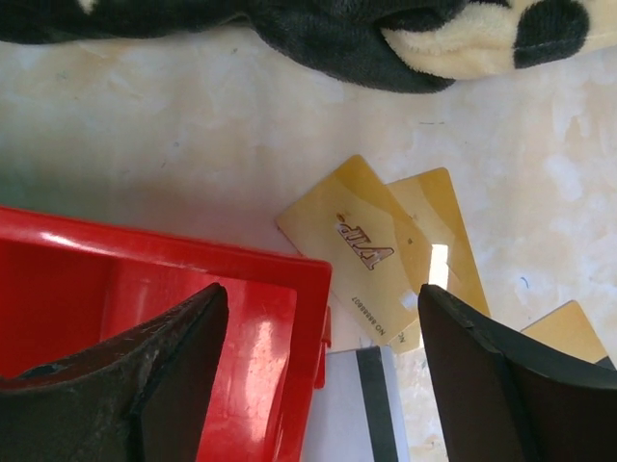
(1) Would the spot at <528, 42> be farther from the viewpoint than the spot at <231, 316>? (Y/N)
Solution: N.
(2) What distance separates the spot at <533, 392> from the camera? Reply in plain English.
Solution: Seen from the camera, the spot at <533, 392> lies at a depth of 66mm.
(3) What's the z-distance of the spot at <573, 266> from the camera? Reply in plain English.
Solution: Measured from the camera, the spot at <573, 266> is 207mm away.
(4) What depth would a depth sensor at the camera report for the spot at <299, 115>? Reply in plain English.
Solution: The picture puts the spot at <299, 115> at a depth of 211mm.
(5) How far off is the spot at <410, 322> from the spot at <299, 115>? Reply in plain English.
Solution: Measured point to point, the spot at <299, 115> and the spot at <410, 322> are 120mm apart.
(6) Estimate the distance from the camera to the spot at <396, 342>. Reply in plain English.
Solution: As far as I can tell, the spot at <396, 342> is 214mm from the camera.
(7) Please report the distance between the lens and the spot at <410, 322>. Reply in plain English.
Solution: In camera coordinates, the spot at <410, 322> has a depth of 213mm.
